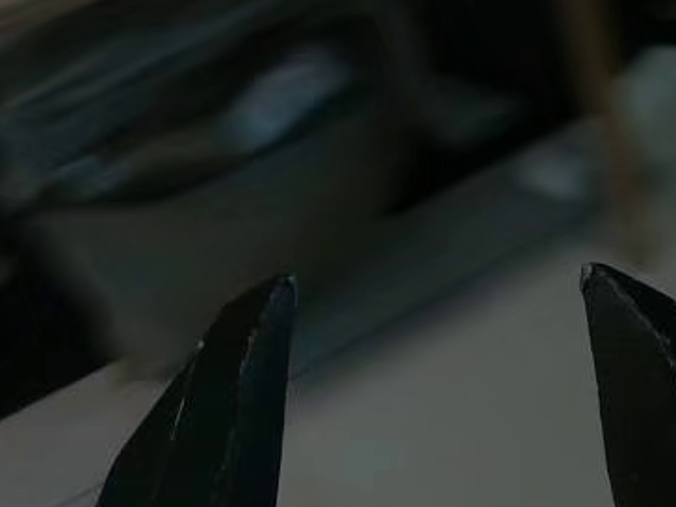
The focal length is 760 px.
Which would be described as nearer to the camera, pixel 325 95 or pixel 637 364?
pixel 637 364

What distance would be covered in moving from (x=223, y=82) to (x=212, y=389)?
74.9 cm

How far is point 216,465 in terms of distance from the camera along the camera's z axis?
0.247 ft

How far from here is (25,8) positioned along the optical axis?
0.456 metres

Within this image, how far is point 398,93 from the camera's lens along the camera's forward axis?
0.957 m

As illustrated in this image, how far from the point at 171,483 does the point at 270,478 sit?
2.0 cm

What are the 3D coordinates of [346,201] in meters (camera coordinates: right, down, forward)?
(0.010, -0.061, 0.882)

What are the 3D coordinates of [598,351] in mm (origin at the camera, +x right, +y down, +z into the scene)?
(35, 13, 103)

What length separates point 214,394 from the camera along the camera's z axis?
83 mm

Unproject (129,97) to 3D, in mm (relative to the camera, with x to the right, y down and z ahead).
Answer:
(-224, -168, 822)

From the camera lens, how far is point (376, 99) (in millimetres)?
852

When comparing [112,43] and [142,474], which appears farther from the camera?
[112,43]

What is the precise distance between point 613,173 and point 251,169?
17.00 inches

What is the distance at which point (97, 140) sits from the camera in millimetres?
813

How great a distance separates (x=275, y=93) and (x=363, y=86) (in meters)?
0.107

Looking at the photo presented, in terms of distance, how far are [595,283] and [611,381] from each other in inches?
0.56

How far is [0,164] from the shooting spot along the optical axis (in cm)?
82.7

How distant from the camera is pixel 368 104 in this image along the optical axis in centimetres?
84.3

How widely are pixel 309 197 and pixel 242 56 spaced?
169 mm

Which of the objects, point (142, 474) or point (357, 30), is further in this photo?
point (357, 30)

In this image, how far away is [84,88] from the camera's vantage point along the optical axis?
834 mm
